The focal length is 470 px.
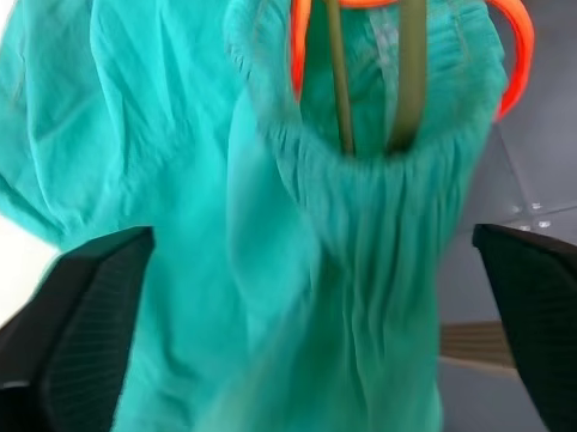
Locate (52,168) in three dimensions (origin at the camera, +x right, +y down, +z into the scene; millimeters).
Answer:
(-135, -27, 262)

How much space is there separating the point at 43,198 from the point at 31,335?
23.1cm

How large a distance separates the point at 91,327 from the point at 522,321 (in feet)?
0.253

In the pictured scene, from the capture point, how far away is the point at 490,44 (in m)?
0.107

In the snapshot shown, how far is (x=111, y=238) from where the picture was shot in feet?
0.294

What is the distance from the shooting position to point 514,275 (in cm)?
9.3

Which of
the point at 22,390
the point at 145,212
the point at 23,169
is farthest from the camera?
the point at 23,169

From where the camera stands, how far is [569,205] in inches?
37.02

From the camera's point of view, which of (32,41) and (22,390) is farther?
(32,41)

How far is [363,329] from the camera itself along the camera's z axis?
0.091 metres

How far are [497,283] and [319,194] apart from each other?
1.63 inches

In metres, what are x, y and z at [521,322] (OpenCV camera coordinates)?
(0.044, 0.020, 0.093)

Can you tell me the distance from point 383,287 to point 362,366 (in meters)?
0.018

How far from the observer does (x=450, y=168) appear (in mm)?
85

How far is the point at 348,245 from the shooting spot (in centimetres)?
8.5

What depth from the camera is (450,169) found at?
8.5 centimetres

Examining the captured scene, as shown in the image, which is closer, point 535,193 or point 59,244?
point 59,244
